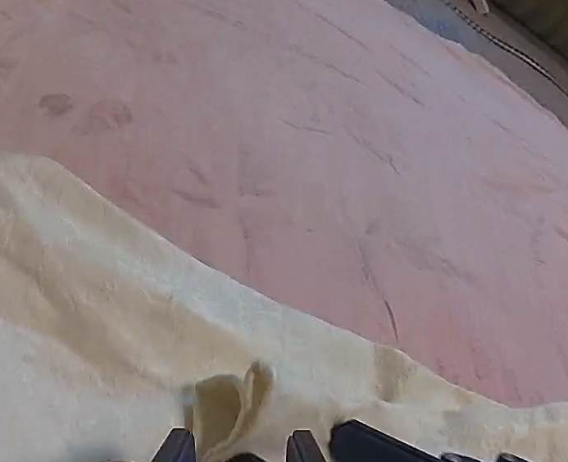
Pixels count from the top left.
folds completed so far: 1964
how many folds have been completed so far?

1964 folds

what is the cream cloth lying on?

a pink fabric surface

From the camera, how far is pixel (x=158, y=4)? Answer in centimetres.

about 39.1 centimetres

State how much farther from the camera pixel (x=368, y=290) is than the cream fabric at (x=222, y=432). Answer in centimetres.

about 13.3 centimetres

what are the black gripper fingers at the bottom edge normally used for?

grasping and holding things

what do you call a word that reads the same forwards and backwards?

a word like that is called a palindrome.

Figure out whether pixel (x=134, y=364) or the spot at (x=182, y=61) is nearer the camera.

pixel (x=134, y=364)

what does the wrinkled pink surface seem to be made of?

fabric

